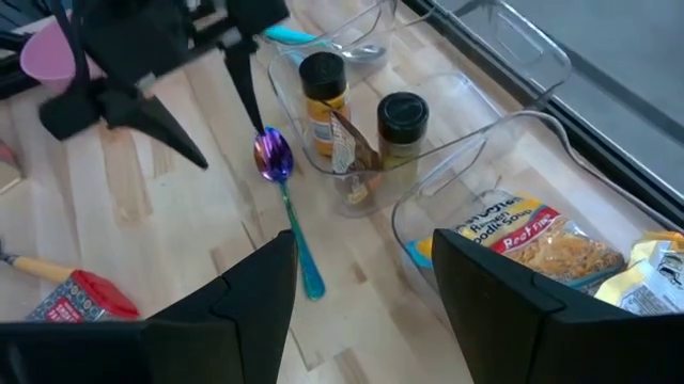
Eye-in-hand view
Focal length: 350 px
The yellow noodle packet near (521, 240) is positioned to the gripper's right.
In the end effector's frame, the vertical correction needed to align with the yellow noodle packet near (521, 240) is 7.9 cm down.
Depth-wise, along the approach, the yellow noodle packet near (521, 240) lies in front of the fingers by 14.8 cm.
